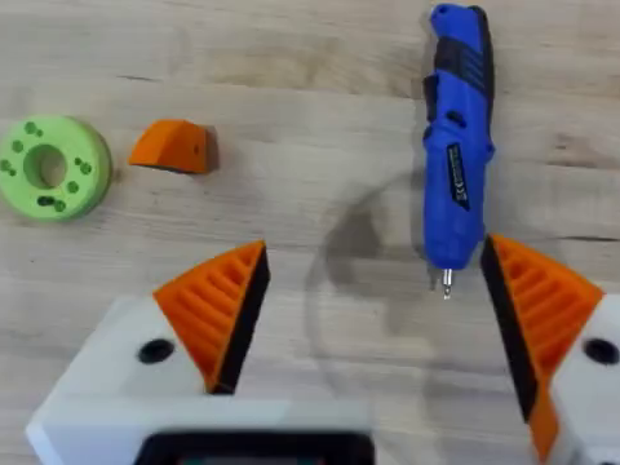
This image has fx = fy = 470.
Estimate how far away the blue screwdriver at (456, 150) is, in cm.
36.1
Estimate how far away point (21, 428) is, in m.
0.42
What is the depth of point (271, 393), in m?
0.41
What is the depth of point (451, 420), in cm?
40.5
